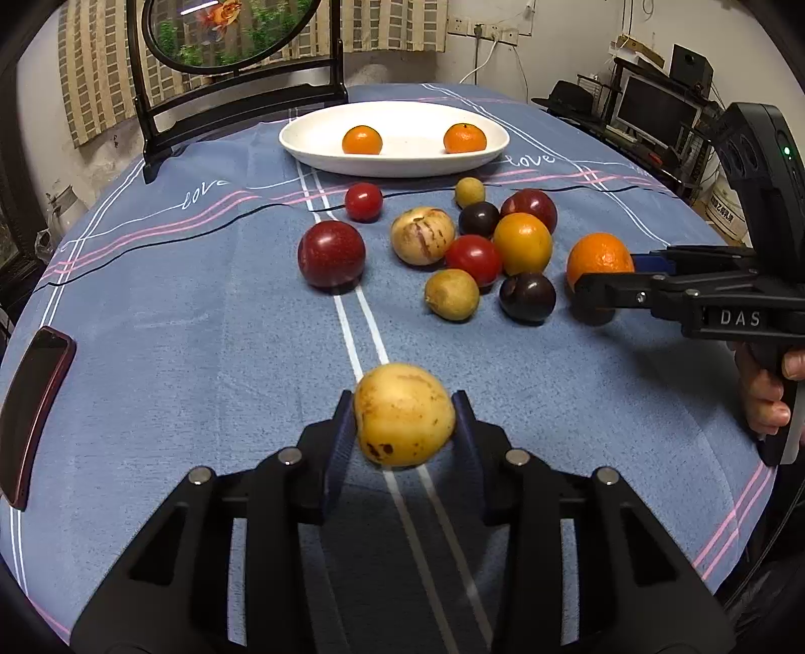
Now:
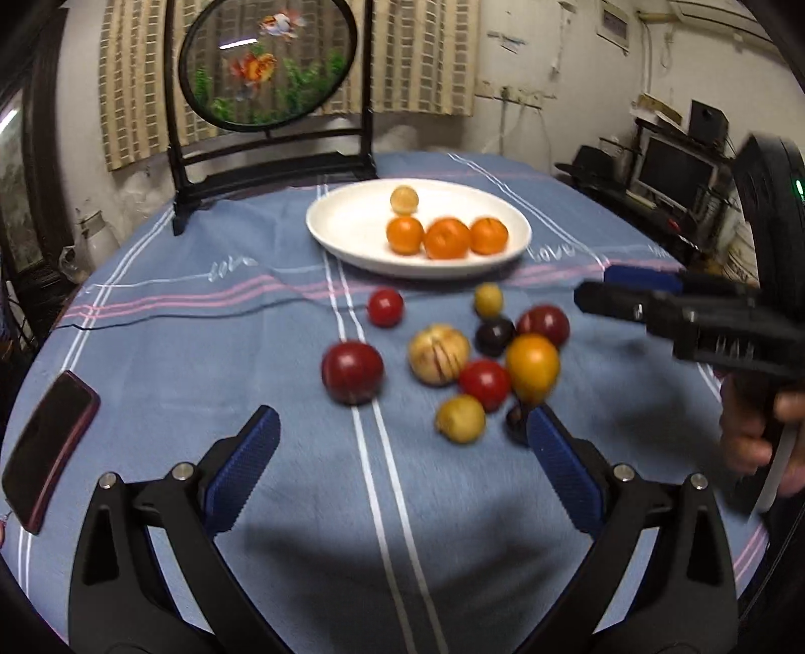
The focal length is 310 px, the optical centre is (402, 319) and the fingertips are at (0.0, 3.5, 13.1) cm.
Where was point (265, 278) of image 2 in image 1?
[239, 193]
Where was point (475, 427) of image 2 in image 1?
[469, 300]
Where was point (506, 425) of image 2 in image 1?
[502, 303]
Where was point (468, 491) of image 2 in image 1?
[468, 369]
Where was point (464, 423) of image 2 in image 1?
[457, 293]
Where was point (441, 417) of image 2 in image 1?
[431, 289]
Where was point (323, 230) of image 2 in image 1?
[296, 142]
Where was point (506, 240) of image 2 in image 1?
[484, 142]
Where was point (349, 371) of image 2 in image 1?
[328, 250]
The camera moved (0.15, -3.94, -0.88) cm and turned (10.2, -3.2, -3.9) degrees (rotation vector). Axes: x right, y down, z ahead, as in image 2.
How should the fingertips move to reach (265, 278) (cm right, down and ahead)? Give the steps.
In image 1: (239, 193)
Lens distortion: too large to triangulate
Depth ~ 26.1 cm
Right of the camera ~ -12.5 cm
Down from the camera ~ -3.7 cm
From the fingertips = (right, down, depth) - fingertips = (-12.5, -3.7, 26.1) - (0.0, 3.5, 13.1) = (-12.5, -7.2, 13.0) cm
Is that point where the fingertips would close? no
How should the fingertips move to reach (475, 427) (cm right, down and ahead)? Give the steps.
In image 1: (469, 300)
Lens distortion: too large to triangulate
Depth ~ 15.6 cm
Right of the camera ~ 3.9 cm
Down from the camera ~ 5.8 cm
From the fingertips = (right, down, depth) - fingertips = (3.9, 5.8, 15.6) - (0.0, 3.5, 13.1) = (3.9, 2.3, 2.5) cm
Is that point where the fingertips would close? no
